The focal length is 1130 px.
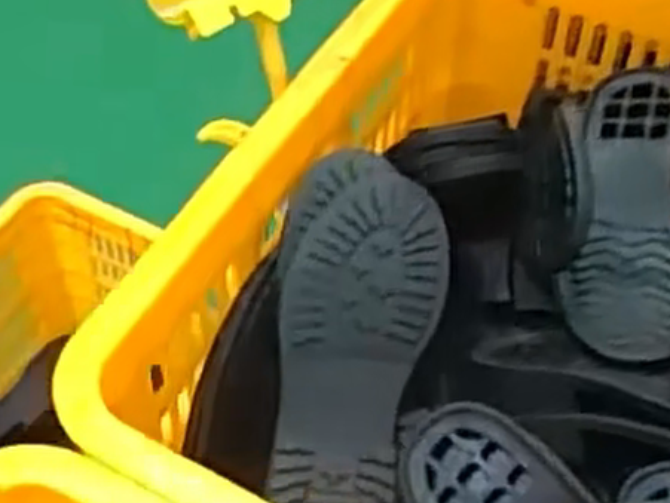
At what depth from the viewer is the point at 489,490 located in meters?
0.49

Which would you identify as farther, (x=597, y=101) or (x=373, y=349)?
(x=597, y=101)

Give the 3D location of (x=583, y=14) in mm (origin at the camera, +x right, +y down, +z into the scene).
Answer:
(149, -142, 701)

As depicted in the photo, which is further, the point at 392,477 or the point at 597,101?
the point at 597,101

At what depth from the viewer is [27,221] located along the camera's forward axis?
1125mm

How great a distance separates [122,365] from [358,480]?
0.12 metres

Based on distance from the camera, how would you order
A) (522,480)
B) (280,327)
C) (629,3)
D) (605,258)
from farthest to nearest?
(629,3) → (605,258) → (280,327) → (522,480)

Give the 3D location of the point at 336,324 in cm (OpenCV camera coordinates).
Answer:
(0.0, 3.6, 55.7)

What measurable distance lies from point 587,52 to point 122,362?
0.38 m

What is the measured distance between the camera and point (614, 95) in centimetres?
67.7

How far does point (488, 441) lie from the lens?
0.49 m

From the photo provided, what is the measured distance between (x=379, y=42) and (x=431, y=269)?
13.6cm

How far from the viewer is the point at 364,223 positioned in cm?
56.8

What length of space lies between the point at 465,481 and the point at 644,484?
0.10 metres

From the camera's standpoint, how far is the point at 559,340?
23.74 inches

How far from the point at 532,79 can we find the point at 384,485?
1.107ft

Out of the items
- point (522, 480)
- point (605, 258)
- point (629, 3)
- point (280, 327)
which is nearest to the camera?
point (522, 480)

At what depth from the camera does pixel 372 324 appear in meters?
0.56

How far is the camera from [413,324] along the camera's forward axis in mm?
560

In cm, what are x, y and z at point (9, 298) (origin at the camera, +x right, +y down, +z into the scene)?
(-32.7, 4.8, 111.9)

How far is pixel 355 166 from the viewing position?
0.59m

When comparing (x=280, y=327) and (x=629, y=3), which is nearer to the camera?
(x=280, y=327)

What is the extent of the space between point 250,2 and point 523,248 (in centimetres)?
19.3
